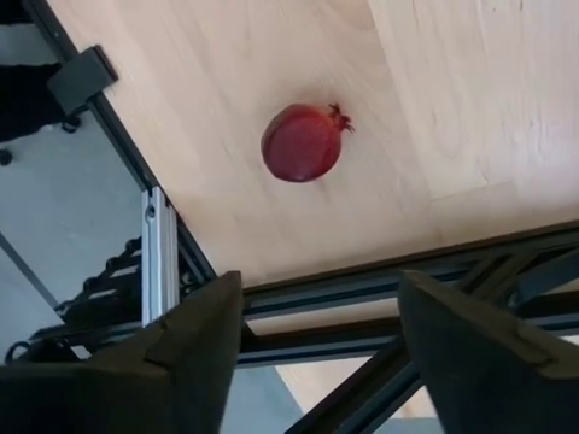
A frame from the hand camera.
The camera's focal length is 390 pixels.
distance from camera to the spot at (566, 236)?
Answer: 22.4 cm
Does the spot at (250, 198) appear closer to the camera than the spot at (553, 64) in this picture?
Answer: no
Need depth of the spot at (321, 303) from the camera.
Answer: 29.2 cm
What's the range from the camera to the spot at (513, 139)?
Answer: 21.7 cm
Could you estimate how far the spot at (252, 37) is from the camera?
Answer: 22.6 cm
Estimate depth: the spot at (304, 169).
Answer: 21.6 cm
